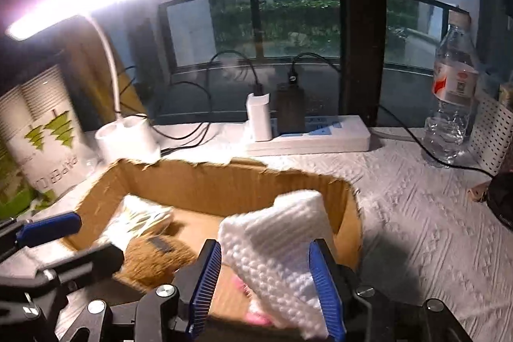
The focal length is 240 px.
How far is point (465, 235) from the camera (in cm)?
20.4
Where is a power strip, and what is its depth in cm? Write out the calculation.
Position in the image: (343, 133)
Endpoints: (242, 138), (370, 132)
Apparent size = sqrt((370 - 242)**2 + (138 - 132)**2) = 128 px
Real size ~ 19.2 cm
Depth = focal length * real size / apparent size = 240 * 19.2 / 128 = 36.0 cm
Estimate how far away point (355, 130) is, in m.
0.343
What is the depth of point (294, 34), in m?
0.408
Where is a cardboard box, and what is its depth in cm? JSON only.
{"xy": [203, 194], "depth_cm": 25.2}
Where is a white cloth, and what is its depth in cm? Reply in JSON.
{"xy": [264, 244], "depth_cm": 12.2}
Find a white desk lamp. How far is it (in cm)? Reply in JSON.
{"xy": [129, 137], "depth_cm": 32.5}
